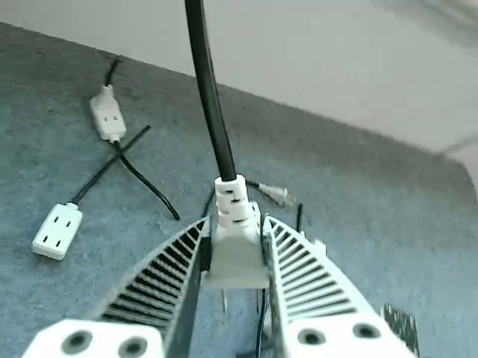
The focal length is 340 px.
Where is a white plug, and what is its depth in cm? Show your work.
Position in the image: (55, 235)
Edges: (45, 255), (71, 203)
Apparent size = √((71 − 45)² + (255 − 203)²) = 58 px
Actual size ≈ 5.6 cm
Distance = focal length × actual size / apparent size = 340 × 5.6 / 58 = 32.8 cm
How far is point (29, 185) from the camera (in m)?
0.35
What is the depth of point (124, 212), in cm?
37.9
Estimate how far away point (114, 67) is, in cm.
46.6
